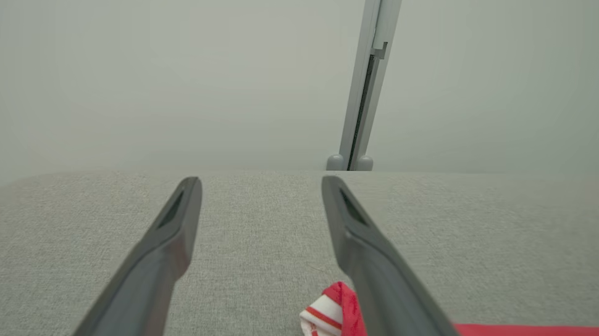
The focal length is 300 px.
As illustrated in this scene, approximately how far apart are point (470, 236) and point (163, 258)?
0.318 metres

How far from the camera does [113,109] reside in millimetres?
646

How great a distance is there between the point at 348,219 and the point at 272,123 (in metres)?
0.641

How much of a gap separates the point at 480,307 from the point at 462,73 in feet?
2.034

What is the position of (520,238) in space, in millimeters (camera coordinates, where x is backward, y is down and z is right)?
(-319, 71, 221)

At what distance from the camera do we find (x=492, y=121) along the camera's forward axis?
0.779 m

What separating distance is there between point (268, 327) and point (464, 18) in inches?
28.45

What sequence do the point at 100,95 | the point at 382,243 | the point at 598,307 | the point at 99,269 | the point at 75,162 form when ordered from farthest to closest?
the point at 75,162 → the point at 100,95 → the point at 598,307 → the point at 99,269 → the point at 382,243

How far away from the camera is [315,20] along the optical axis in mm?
623

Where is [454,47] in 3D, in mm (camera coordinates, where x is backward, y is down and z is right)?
(-682, -265, 340)

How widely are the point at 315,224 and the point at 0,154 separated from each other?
830 millimetres

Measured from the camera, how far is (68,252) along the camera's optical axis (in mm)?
241

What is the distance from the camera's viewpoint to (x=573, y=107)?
0.783 meters

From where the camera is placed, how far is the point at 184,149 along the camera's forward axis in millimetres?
715

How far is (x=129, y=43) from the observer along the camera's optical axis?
0.589 meters

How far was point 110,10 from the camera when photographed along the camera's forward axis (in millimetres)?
555

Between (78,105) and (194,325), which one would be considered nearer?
(194,325)

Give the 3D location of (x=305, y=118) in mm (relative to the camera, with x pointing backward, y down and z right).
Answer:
(-720, -119, 16)

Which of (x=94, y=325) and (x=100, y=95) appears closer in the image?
(x=94, y=325)

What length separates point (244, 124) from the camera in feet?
2.318

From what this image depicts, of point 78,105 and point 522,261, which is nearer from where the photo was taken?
point 522,261

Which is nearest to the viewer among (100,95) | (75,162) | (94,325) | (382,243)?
(94,325)

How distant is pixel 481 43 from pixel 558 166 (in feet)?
1.456
